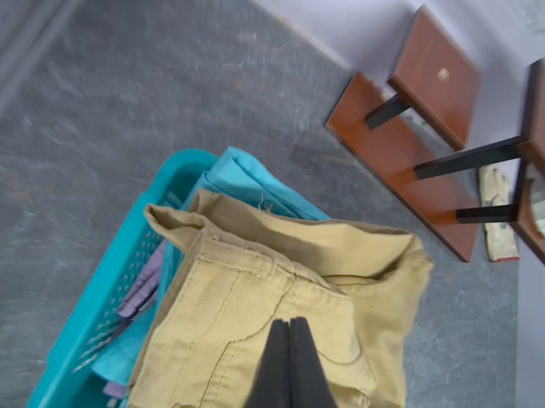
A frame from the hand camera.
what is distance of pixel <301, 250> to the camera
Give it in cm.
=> I'd say 21.2 cm.
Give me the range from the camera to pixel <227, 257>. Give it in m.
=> Depth: 0.155 m.
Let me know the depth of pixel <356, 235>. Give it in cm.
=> Roughly 21.6 cm.
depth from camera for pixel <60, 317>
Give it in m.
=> Somewhere near 0.273 m.
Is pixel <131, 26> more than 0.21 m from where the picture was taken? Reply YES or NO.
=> YES
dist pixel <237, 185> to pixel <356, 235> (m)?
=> About 0.121 m, straight-line.
